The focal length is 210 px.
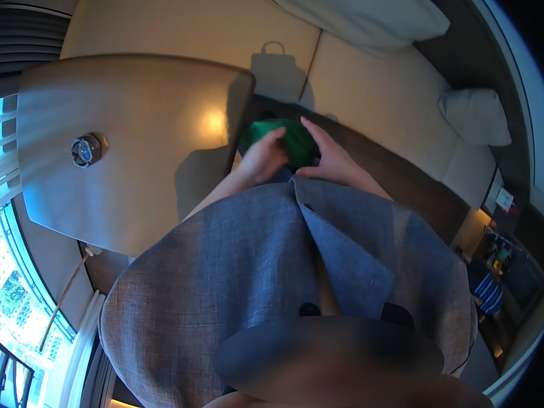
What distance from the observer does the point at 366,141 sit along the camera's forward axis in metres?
1.29

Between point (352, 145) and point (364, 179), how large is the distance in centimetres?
104.4

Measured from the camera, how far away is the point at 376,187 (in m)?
0.36

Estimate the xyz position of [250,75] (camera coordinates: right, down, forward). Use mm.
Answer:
(-39, -275, 386)

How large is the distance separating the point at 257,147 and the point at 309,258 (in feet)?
0.75

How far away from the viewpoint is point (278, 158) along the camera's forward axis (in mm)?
392

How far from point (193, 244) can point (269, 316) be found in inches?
4.39

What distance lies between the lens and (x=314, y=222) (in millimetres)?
184

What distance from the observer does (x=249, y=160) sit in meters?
0.36

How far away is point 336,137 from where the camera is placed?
1.25 meters

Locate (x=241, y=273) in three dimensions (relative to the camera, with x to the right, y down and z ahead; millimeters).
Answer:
(-26, 62, 178)

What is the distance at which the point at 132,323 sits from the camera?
128mm

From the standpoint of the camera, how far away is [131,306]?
0.450 feet

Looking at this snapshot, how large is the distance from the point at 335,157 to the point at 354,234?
20.6 centimetres

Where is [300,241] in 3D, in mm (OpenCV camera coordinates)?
(26, 34, 190)

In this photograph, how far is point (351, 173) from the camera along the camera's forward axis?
360 millimetres
